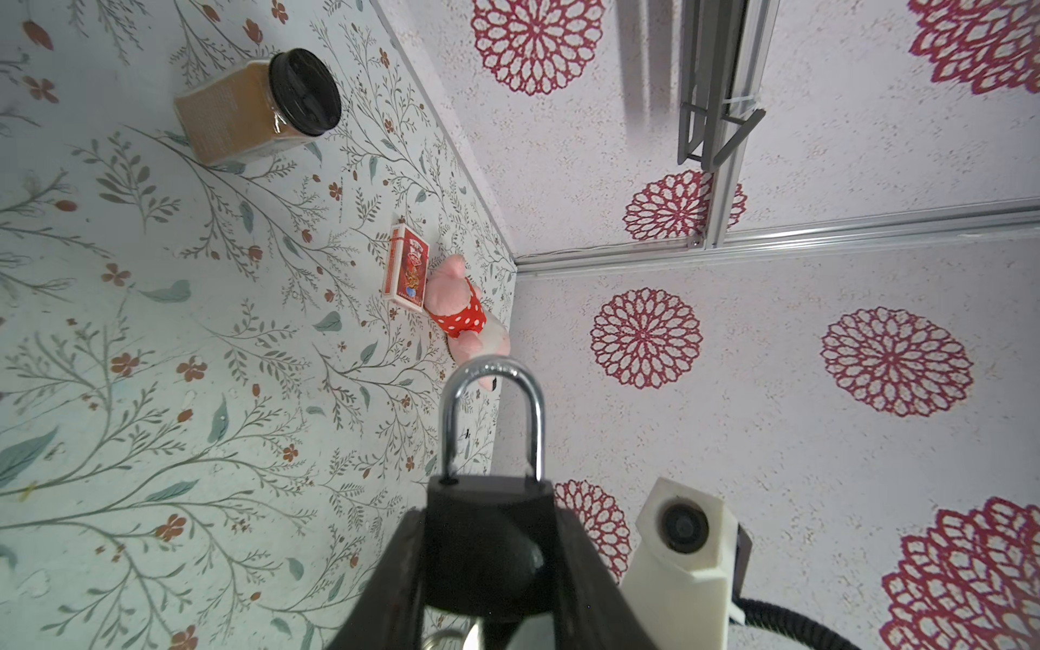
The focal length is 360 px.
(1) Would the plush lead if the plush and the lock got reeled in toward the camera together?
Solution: No.
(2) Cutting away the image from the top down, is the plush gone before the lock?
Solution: Yes.
